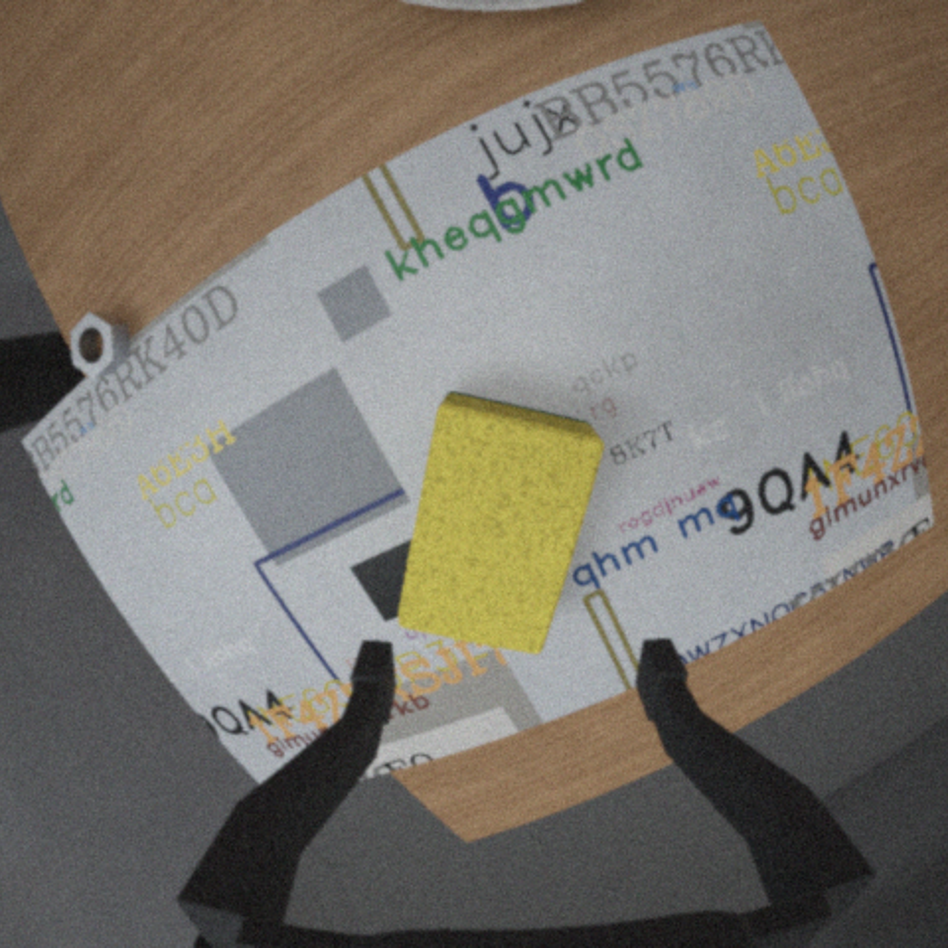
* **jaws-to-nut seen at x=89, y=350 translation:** Left by 234mm, up by 83mm, forward by 143mm
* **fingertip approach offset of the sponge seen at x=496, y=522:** 102mm
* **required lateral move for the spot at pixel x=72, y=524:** Left
